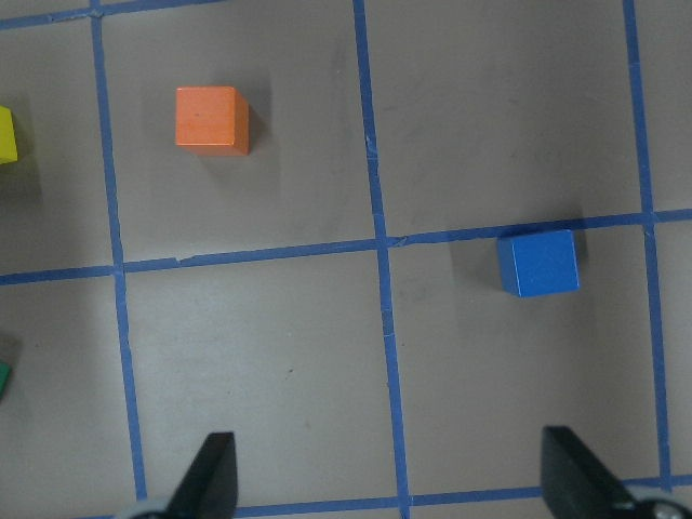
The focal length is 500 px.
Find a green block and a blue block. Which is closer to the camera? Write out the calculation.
Green block: at (5, 368), depth ≈ 47.3 cm
Blue block: at (536, 262), depth ≈ 40.3 cm
Depths: 40.3 < 47.3
Closer to the camera: blue block
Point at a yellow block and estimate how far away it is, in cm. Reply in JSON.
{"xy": [8, 145], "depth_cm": 45.6}
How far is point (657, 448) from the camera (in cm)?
45.2
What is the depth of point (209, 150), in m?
0.434
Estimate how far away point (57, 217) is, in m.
0.470
